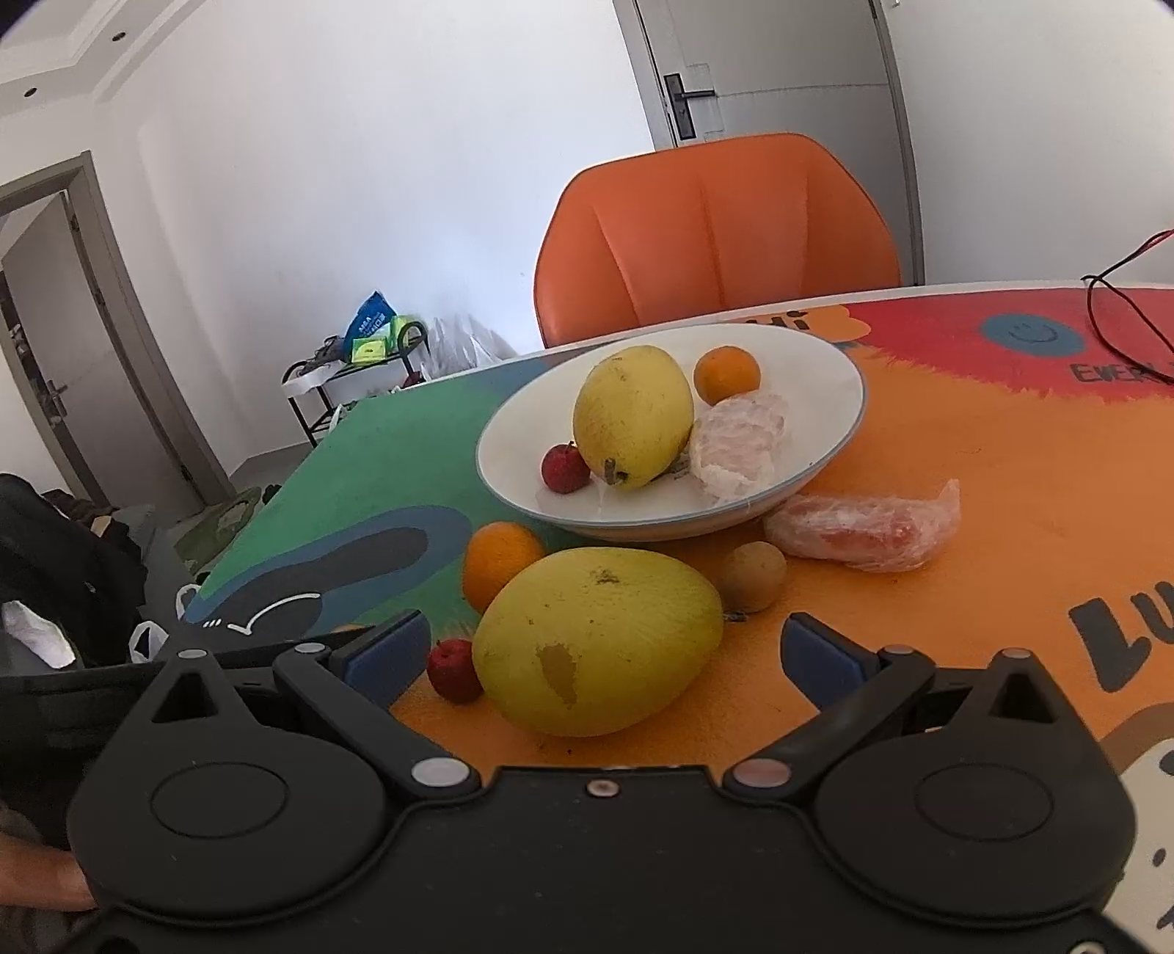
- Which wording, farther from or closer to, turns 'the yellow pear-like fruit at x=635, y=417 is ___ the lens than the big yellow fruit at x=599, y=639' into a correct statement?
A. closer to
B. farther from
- B
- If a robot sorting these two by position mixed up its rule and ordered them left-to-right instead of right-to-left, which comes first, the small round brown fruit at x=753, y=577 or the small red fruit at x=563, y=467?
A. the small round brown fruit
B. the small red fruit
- B
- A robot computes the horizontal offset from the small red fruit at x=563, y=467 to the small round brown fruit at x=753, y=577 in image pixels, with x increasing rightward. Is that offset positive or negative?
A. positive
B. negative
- A
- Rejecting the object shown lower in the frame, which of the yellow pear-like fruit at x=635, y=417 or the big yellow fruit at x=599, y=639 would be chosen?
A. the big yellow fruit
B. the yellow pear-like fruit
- B
